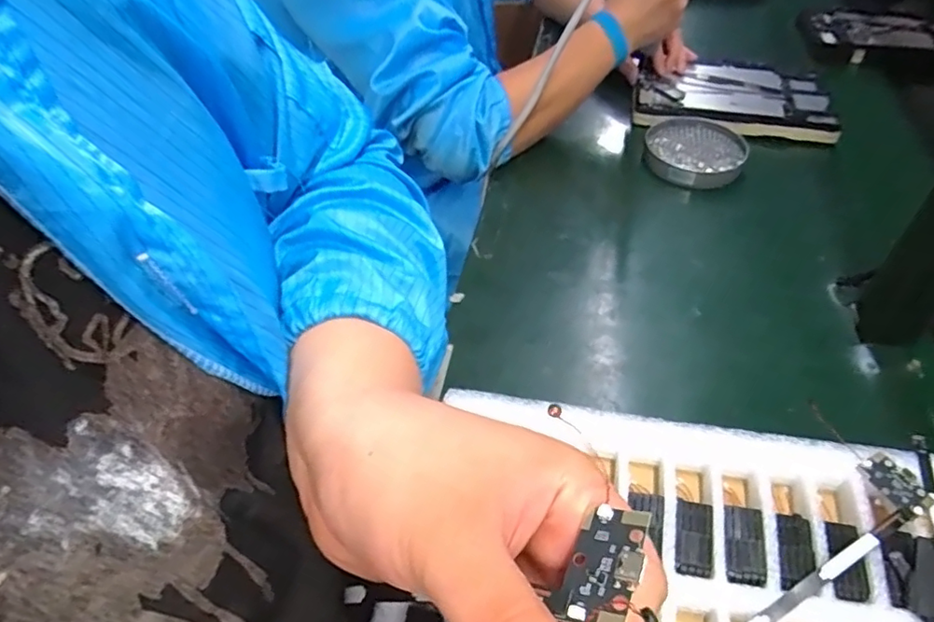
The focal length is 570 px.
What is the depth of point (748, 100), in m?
0.725
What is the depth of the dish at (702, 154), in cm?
67.0
